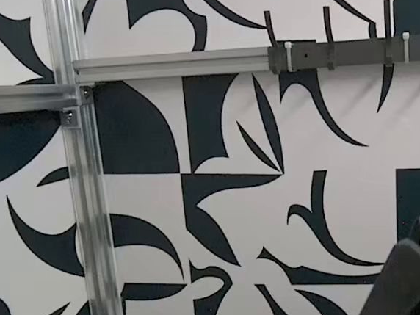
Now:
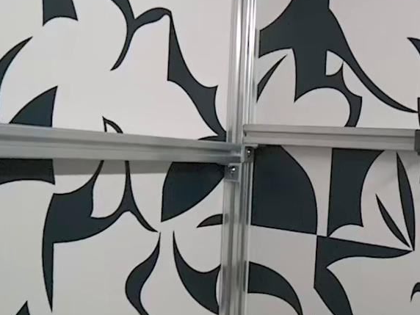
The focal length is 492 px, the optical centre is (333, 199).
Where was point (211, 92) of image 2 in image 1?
[22, 25]
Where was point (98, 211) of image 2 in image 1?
out of view
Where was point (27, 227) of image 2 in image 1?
out of view
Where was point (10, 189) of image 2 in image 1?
out of view
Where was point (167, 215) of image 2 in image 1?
out of view
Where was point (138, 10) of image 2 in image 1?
out of view
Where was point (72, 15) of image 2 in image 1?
out of view
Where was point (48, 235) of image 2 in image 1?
out of view
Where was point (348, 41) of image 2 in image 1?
out of view
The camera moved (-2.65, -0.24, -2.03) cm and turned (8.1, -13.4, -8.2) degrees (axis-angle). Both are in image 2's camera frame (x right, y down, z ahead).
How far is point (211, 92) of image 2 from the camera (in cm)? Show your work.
Match in image 1: (22, 25)
Lens distortion: small, but non-square pixels can throw off triangulation
Estimated depth: about 77.6 cm
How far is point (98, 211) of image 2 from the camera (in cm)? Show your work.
Match in image 1: out of view, so can't triangulate
Estimated depth: about 60.7 cm
